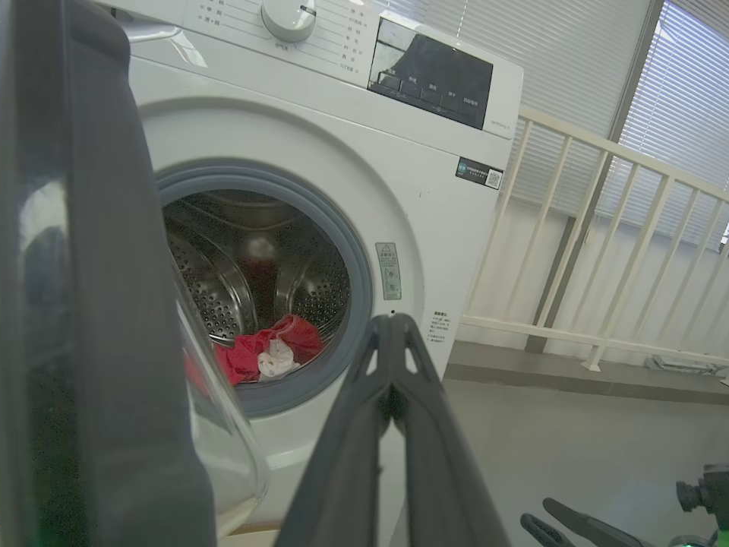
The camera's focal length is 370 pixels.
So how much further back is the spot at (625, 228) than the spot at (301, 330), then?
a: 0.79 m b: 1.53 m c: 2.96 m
a
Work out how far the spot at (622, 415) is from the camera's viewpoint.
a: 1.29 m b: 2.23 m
a
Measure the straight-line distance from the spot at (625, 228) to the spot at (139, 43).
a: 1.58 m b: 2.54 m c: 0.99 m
a
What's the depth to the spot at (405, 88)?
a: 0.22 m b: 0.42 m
b
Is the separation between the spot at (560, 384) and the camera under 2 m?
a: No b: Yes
b
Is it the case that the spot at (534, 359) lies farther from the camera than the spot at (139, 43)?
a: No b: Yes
b
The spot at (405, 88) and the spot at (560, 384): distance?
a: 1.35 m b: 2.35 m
a
